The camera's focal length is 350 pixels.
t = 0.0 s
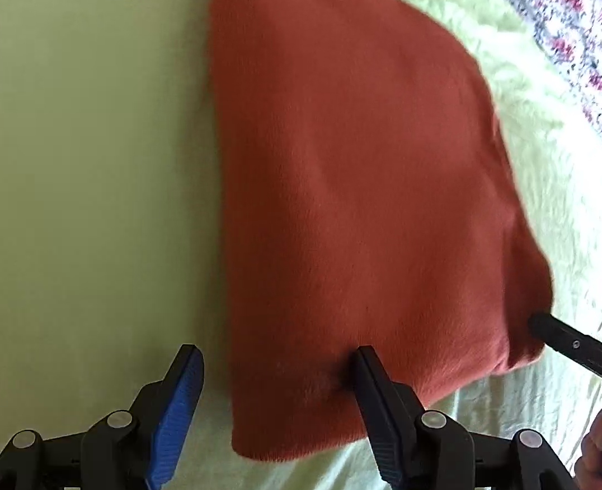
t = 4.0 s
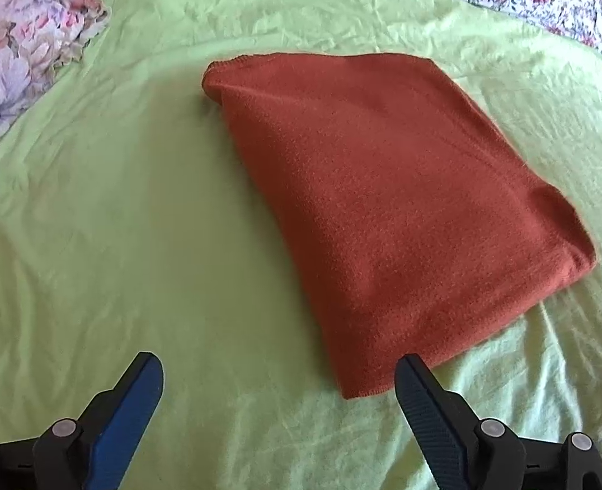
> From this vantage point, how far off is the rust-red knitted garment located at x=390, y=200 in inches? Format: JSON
{"result_in": 9.2}
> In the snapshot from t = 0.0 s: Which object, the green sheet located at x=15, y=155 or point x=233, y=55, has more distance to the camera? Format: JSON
{"result": "point x=233, y=55"}
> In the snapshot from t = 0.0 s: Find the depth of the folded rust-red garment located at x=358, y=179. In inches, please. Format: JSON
{"result_in": 6.3}
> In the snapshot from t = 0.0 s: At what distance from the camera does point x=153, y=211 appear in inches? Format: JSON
{"result_in": 5.6}
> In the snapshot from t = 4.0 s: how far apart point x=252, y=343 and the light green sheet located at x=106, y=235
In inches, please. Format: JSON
{"result_in": 5.9}
